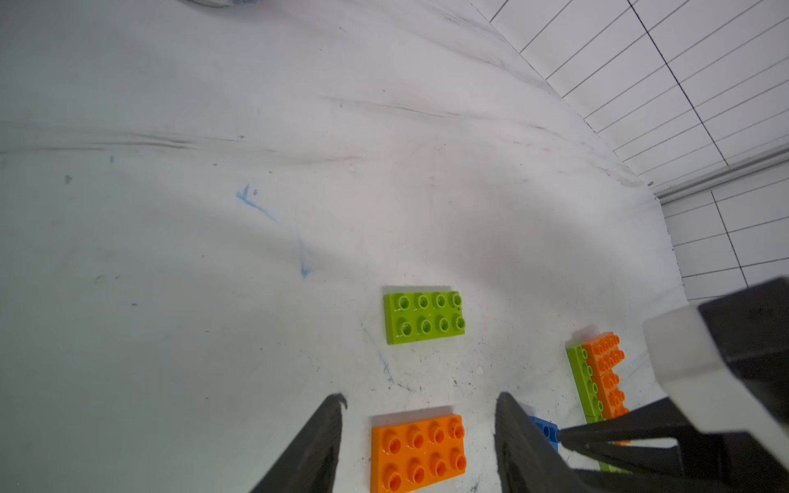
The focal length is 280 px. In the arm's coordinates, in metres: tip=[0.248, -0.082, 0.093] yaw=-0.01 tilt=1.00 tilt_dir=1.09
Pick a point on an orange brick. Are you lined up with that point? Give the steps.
Orange brick: pixel (417, 449)
Where the gripper would land if lowered straight down: (322, 388)
Gap right in the image ≈ 0.056 m
Gap up in the image ≈ -0.032 m
Image right, in the arm's axes = (cos(yaw), sin(yaw)) = (cos(-0.01), sin(-0.01)) = (1.000, -0.010)
Image up, in the arm's axes = (-sin(yaw), cos(yaw)) = (0.010, 1.000)
Move = gap right × image right + gap up × image up = 0.056 × (1.000, -0.010) + (-0.032) × (0.010, 1.000) = (0.056, -0.033) m
Goal = tip + move = (0.248, -0.082) + (0.056, -0.033) = (0.304, -0.115) m
Length of the move = √(0.056² + (-0.033)²) = 0.065 m
Lined up (within 0.02 m)? 0.065 ≥ 0.02, so no
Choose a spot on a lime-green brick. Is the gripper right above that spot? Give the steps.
Lime-green brick: pixel (423, 315)
Where the gripper would land if lowered straight down: (322, 388)
Gap right in the image ≈ 0.064 m
Gap up in the image ≈ 0.042 m
Image right, in the arm's axes = (cos(yaw), sin(yaw)) = (cos(-0.01), sin(-0.01)) = (1.000, -0.010)
Image up, in the arm's axes = (-sin(yaw), cos(yaw)) = (0.010, 1.000)
Move = gap right × image right + gap up × image up = 0.064 × (1.000, -0.010) + 0.042 × (0.010, 1.000) = (0.064, 0.041) m
Goal = tip + move = (0.248, -0.082) + (0.064, 0.041) = (0.312, -0.041) m
Length of the move = √(0.064² + 0.041²) = 0.076 m
Lined up (within 0.02 m)? 0.076 ≥ 0.02, so no
